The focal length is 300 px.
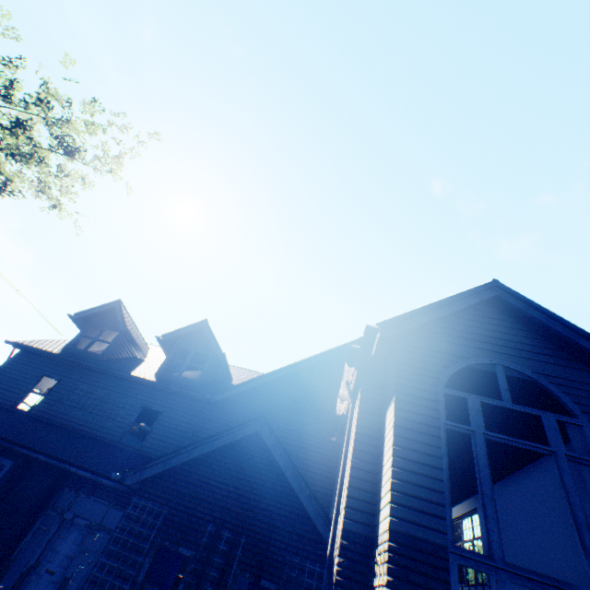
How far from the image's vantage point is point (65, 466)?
8.98 m

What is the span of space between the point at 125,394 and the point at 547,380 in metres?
13.7

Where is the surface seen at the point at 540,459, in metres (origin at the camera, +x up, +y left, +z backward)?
(-4.34, -6.48, -7.79)

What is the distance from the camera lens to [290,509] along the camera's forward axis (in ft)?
24.1

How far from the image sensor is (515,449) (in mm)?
7840

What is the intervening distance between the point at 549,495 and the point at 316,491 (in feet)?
20.6

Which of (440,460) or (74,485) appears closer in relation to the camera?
(440,460)

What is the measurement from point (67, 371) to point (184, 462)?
8.87 m

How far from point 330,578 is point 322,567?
1.69m

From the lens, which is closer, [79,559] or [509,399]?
[509,399]

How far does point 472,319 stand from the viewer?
6930mm

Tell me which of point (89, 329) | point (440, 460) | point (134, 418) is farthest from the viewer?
point (89, 329)

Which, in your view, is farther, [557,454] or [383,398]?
[383,398]

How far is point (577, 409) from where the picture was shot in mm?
5383

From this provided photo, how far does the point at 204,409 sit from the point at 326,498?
5.39m

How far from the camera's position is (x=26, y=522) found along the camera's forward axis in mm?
9156

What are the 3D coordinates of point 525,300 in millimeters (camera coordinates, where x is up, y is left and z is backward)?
(-112, -5092, -6531)

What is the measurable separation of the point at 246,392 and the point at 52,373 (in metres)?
8.60

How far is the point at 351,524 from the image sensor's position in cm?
513

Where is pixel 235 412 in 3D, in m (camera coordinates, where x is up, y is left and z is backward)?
(-4.62, 2.34, -11.60)

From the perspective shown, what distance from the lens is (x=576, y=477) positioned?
6.59 metres

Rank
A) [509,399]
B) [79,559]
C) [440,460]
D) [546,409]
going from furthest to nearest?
1. [79,559]
2. [546,409]
3. [509,399]
4. [440,460]

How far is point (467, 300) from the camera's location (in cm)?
663
